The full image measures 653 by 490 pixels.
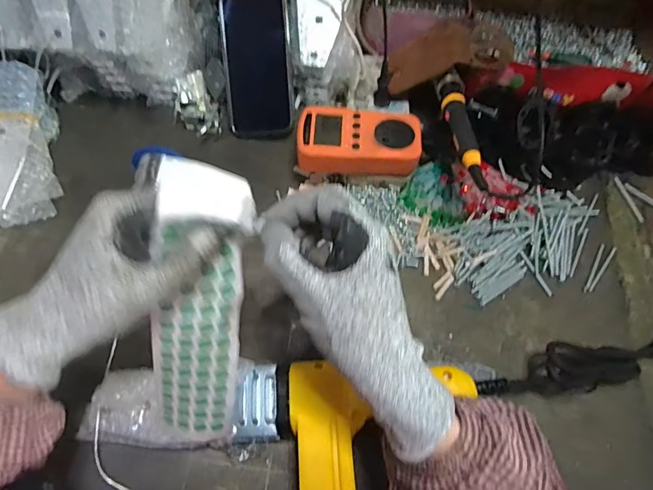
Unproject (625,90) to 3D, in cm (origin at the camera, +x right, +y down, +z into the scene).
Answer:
(33.9, -17.6, 50.1)

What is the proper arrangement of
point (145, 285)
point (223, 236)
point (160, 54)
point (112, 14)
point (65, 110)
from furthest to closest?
1. point (65, 110)
2. point (160, 54)
3. point (112, 14)
4. point (223, 236)
5. point (145, 285)

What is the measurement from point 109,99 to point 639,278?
64.3 centimetres

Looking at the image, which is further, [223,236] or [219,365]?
[219,365]

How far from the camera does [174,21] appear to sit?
46.8cm

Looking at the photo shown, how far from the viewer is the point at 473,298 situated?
44.1 centimetres

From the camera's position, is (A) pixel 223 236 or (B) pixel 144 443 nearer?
(A) pixel 223 236

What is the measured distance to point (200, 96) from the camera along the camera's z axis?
0.498 meters

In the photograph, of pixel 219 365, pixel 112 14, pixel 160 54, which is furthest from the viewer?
pixel 160 54

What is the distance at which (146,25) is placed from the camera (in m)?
0.424

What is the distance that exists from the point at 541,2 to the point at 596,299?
380 mm

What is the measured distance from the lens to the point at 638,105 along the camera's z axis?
523mm

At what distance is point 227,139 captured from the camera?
51.9 cm

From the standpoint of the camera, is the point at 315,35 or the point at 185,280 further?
the point at 315,35

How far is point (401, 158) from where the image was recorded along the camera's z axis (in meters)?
0.440

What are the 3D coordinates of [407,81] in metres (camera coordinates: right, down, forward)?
(0.092, -0.187, 0.492)

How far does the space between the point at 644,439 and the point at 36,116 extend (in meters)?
0.680

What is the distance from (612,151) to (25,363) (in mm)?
597

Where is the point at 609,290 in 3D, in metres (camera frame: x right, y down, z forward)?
(0.291, 0.047, 0.452)

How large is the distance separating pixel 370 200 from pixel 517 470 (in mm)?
299

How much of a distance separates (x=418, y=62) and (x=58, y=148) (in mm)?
432

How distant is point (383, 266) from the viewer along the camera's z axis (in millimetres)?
241

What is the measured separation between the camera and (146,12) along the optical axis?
422mm
